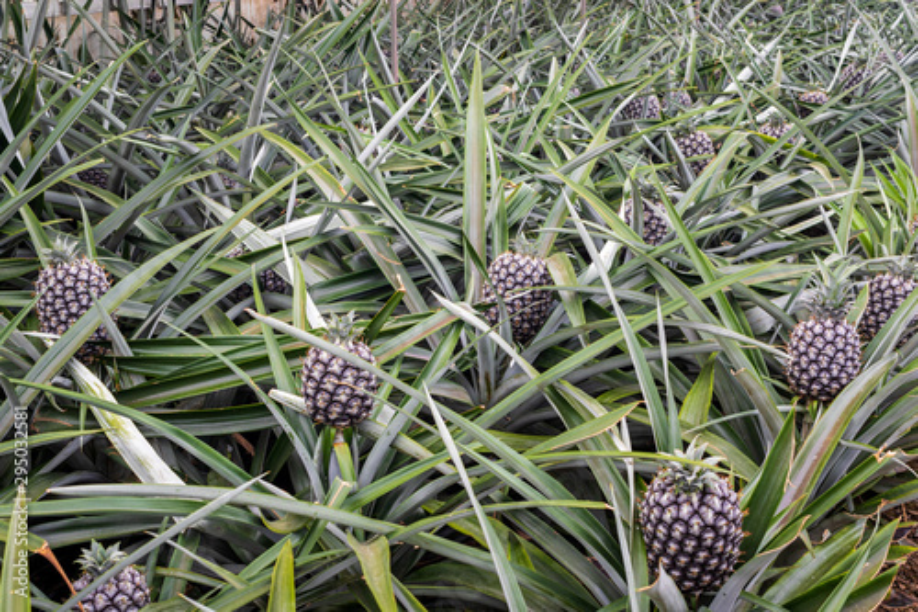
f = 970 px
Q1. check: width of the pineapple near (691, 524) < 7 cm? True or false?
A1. false

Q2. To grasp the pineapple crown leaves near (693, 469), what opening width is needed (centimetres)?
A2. 7.2 cm

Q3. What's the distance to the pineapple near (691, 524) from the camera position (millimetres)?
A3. 1244 mm

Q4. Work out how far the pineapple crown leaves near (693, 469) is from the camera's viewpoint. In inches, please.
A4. 50.0 in

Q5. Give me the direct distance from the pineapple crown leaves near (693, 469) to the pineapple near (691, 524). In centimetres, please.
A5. 7.2 cm

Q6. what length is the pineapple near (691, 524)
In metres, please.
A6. 0.194 m

